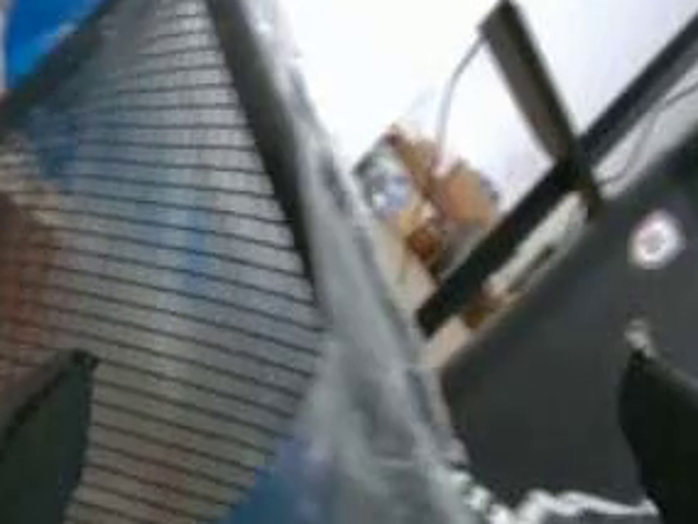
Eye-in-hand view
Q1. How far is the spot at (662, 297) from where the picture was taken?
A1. about 77.7 centimeters

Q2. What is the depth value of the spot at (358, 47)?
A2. about 67.2 centimeters

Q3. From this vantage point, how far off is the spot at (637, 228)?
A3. about 78.9 centimeters

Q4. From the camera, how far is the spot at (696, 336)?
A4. about 77.1 centimeters

